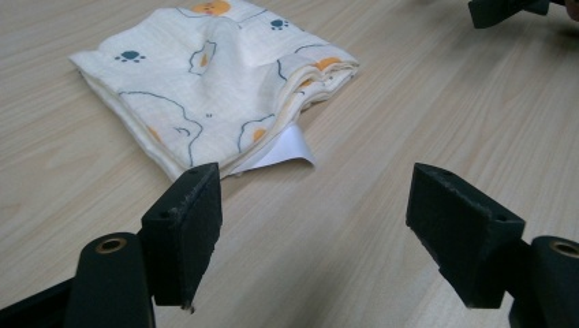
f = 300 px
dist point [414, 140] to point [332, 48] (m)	0.09
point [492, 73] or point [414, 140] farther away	point [492, 73]
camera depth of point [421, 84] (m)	0.22
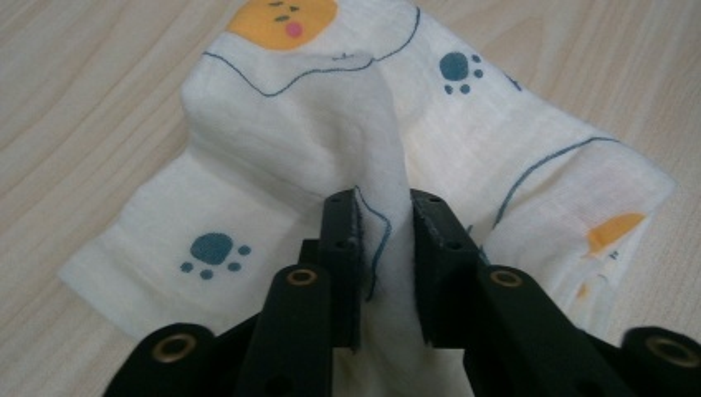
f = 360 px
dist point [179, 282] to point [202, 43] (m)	0.09
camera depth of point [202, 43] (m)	0.14
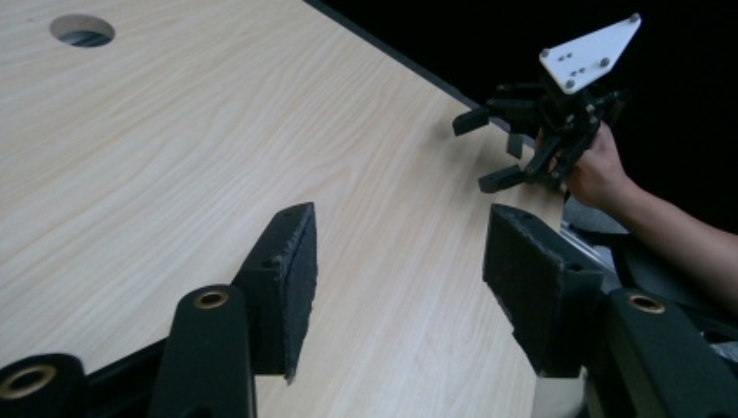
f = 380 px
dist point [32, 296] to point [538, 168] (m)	0.40
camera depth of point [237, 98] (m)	0.37
